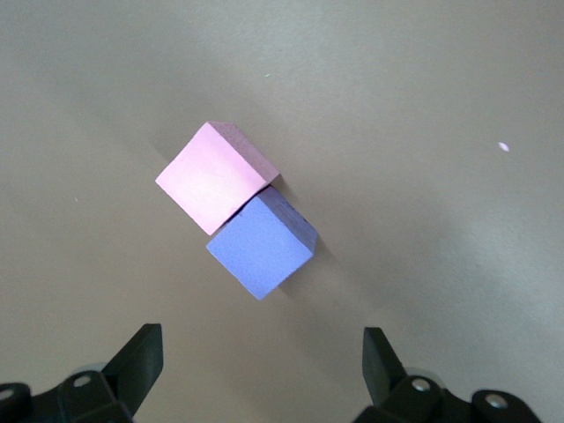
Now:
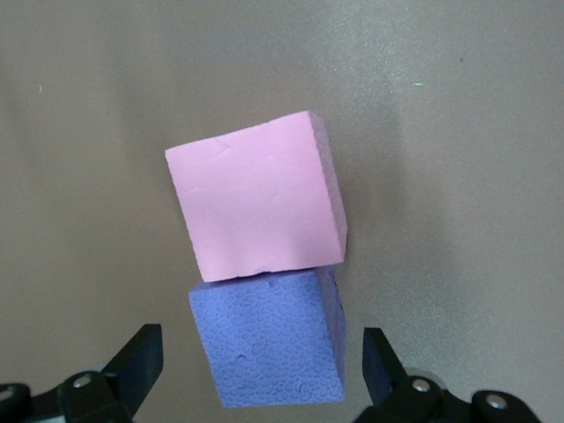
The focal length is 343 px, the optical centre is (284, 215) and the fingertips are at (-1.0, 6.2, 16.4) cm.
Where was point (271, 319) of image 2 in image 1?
[251, 233]
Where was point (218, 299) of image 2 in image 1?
[220, 239]
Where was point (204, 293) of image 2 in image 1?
[213, 241]
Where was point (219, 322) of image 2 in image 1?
[228, 252]
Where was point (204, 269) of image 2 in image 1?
[206, 228]
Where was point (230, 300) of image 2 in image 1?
[227, 236]
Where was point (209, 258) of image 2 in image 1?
[205, 221]
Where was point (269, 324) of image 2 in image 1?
[252, 236]
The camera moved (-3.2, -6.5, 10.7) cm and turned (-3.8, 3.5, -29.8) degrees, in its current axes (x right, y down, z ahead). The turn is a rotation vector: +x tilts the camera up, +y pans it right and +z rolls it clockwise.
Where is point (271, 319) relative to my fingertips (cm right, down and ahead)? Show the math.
Match in image 1: (251, 233)
Lens distortion: small
Without the rotation = (251, 233) rotated by (3.8, -3.5, 29.8) degrees = (232, 187)
Shift in y = 187 − 319 = -132 px
Pixels from centre = 187 − 215 = -28 px
Depth = (focal length × move down − pixels from centre × move ahead) / shift = (343 × (-6.5) − (-28) × 10.7) / (-132) = (-2229.5 − (-299.6)) / (-132) = -1929.9 / (-132) = 14.6 cm
Right of the camera = (x − centre x) × depth / focal length = (271 − 284) × 14.6 / 343 = -0.6 cm
Down from the camera = (y − centre y) × depth / focal length = (319 − 215) × 14.6 / 343 = 4.4 cm
Offset = (right, down, depth) − fingertips = (-0.6, 4.4, 14.6) − (-1.0, 6.2, 16.4) = (0.4, -1.8, -1.8) cm
Between the fingers? no
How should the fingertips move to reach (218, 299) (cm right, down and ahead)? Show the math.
Match in image 1: (220, 239)
Lens distortion: small
Without the rotation = (220, 239) rotated by (3.8, -3.5, 29.8) degrees = (201, 177)
Shift in y = 177 − 299 = -122 px
Pixels from centre = 177 − 215 = -38 px
Depth = (focal length × move down − pixels from centre × move ahead) / shift = (343 × (-6.5) − (-38) × 10.7) / (-122) = (-2229.5 − (-406.6)) / (-122) = -1822.9 / (-122) = 14.9 cm
Right of the camera = (x − centre x) × depth / focal length = (218 − 284) × 14.9 / 343 = -2.9 cm
Down from the camera = (y − centre y) × depth / focal length = (299 − 215) × 14.9 / 343 = 3.6 cm
Offset = (right, down, depth) − fingertips = (-2.9, 3.6, 14.9) − (-1.0, 6.2, 16.4) = (-1.9, -2.6, -1.5) cm
Between the fingers? no
